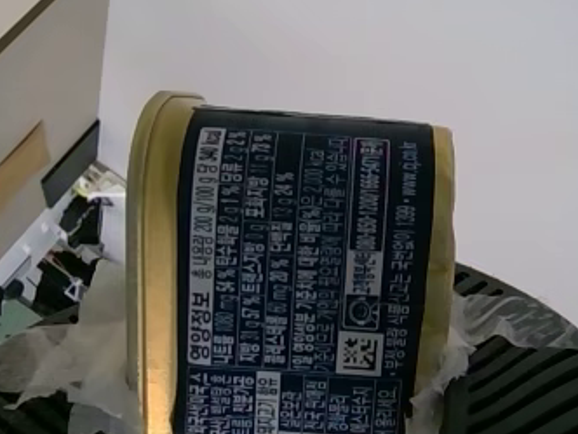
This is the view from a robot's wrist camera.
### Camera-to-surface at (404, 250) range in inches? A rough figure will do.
4 in.

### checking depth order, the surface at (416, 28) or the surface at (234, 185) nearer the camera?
The surface at (234, 185).

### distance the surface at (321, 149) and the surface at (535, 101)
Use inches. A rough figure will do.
27 in.

